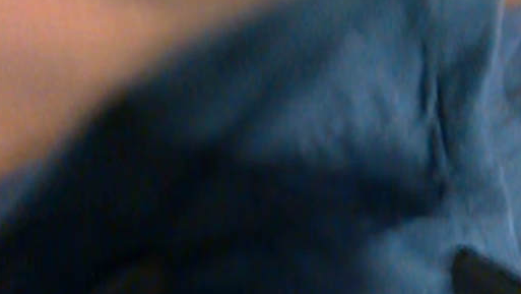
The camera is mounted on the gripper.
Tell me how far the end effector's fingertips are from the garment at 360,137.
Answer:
approximately 4 inches
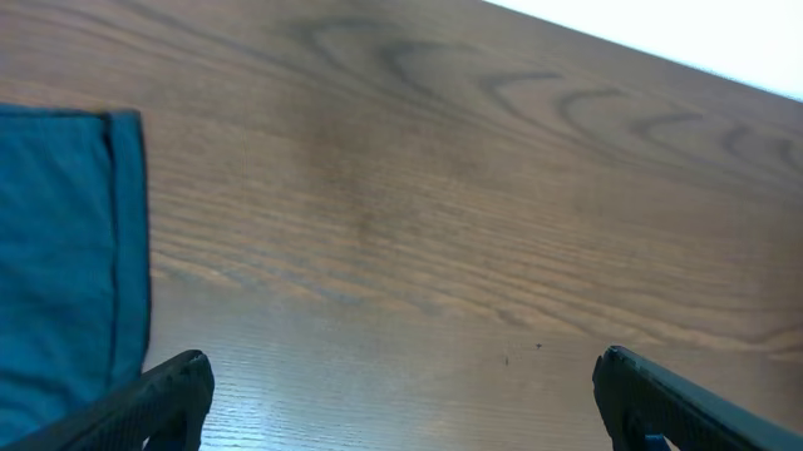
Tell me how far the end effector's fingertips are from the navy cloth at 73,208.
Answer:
approximately 14 inches
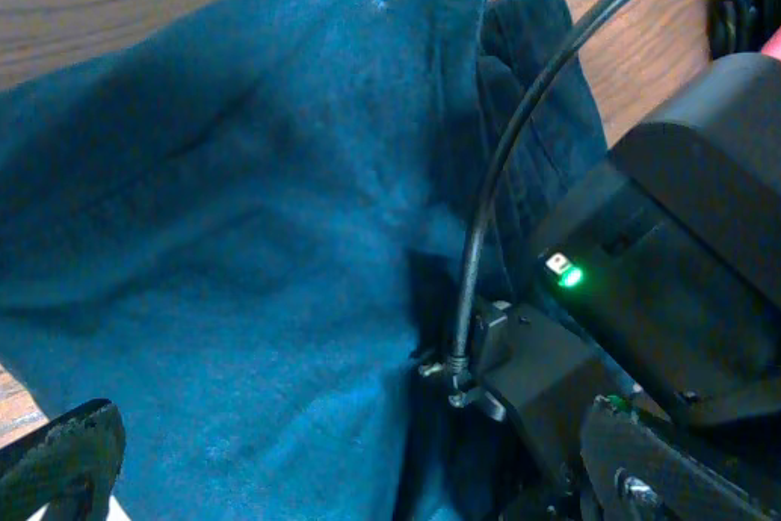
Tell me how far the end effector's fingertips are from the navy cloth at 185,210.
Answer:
approximately 5 inches
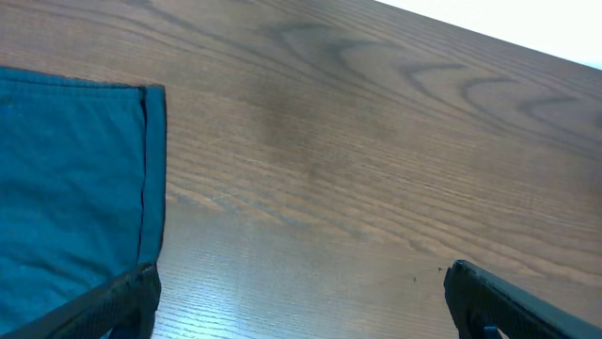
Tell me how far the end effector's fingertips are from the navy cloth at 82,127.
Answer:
approximately 15 inches
